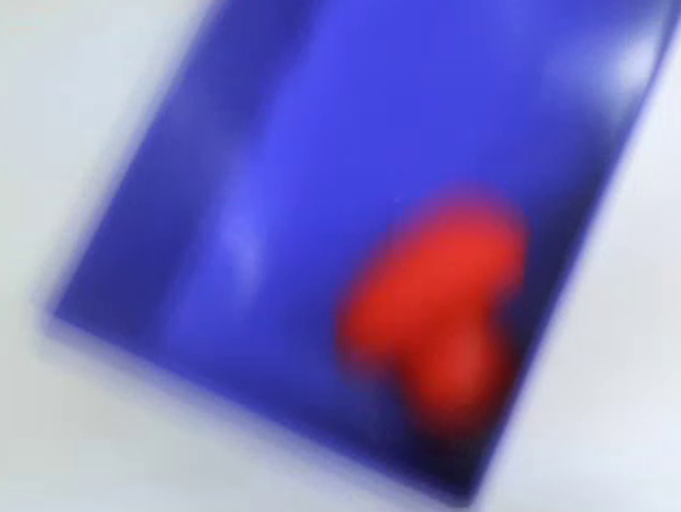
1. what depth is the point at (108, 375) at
0.270 m
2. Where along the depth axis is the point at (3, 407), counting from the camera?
0.270 m
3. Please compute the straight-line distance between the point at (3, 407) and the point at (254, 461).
0.096 m
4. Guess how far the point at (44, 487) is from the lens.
0.253 m
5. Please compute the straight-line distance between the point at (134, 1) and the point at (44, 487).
0.194 m
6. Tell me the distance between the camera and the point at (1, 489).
0.255 m
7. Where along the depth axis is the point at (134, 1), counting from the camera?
0.328 m
